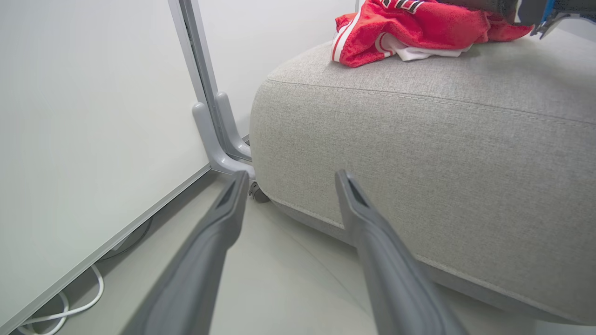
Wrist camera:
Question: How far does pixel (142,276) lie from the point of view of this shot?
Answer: 0.465 metres.

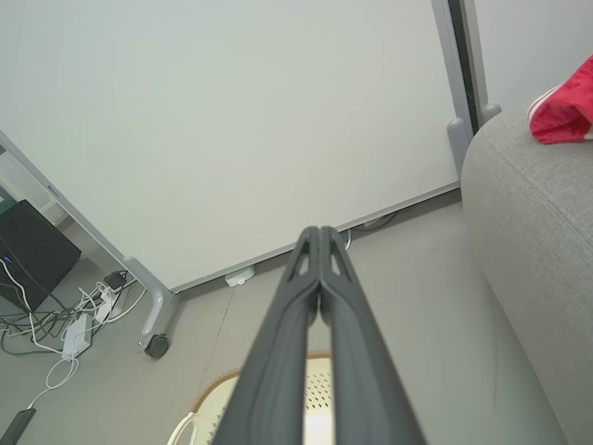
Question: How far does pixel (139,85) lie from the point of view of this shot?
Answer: 0.667 metres.

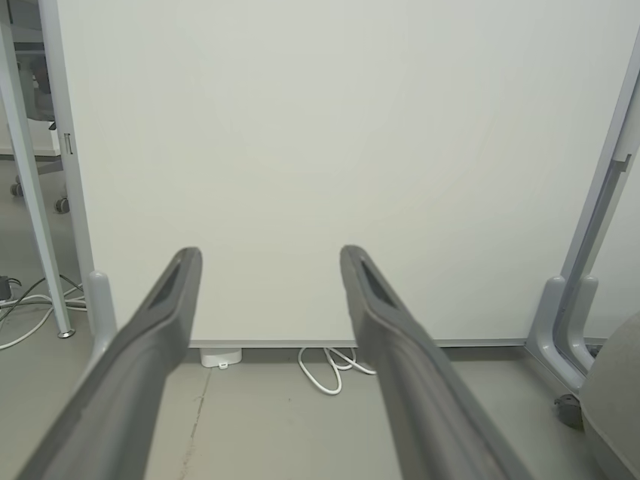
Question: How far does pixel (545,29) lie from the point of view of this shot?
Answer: 0.644 metres.

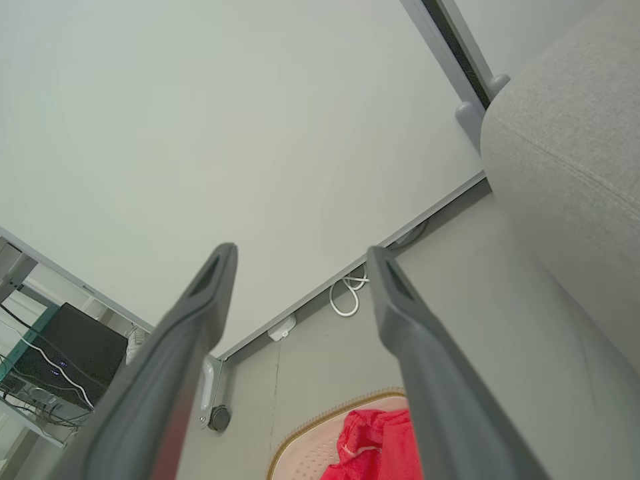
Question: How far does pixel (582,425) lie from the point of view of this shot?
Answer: 0.437 metres.

